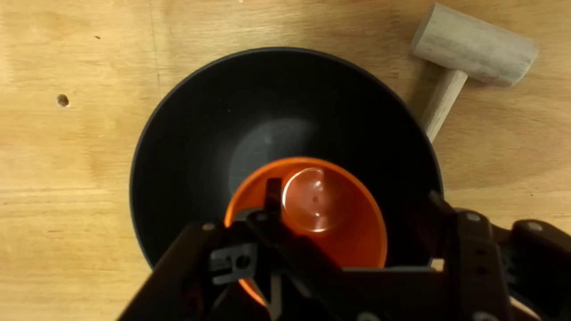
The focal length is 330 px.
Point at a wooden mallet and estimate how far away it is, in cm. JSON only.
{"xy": [475, 47], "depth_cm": 18.3}
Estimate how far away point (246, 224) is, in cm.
12.0
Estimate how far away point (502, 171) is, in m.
0.221
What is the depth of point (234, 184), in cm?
24.5
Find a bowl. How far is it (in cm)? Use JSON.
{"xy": [187, 133], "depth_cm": 20.8}
